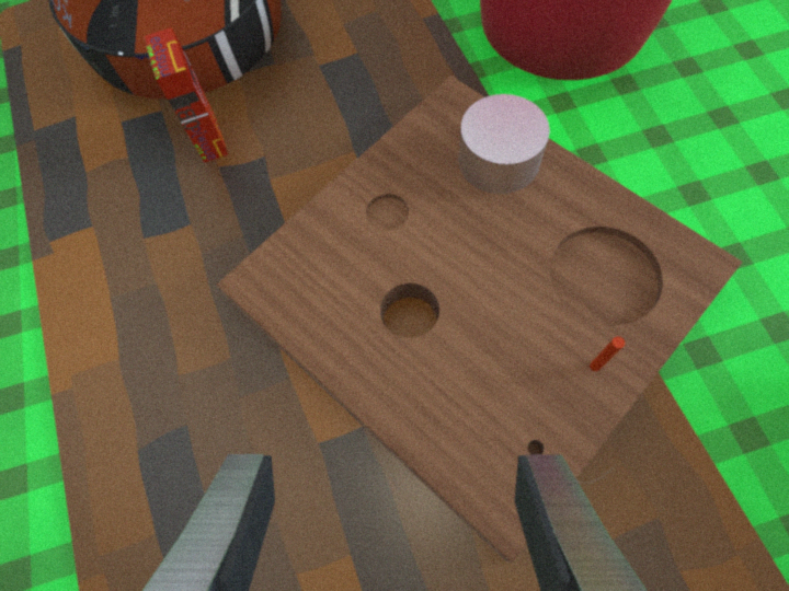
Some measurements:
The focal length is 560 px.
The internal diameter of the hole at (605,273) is 5 centimetres.
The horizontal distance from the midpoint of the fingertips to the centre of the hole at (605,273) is 13 centimetres.
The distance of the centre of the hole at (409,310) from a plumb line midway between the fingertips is 8 centimetres.
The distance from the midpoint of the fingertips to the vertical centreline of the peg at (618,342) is 9 centimetres.
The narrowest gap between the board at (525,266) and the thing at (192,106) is 6 centimetres.
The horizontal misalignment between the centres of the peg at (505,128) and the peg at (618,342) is 11 centimetres.
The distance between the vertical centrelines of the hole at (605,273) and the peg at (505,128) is 7 centimetres.
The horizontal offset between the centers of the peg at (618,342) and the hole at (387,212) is 11 centimetres.
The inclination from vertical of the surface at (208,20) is 90 degrees.
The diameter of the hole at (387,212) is 2 centimetres.
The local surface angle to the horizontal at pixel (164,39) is 0 degrees.
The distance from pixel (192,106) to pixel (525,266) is 17 centimetres.
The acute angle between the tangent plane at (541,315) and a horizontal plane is 0 degrees.
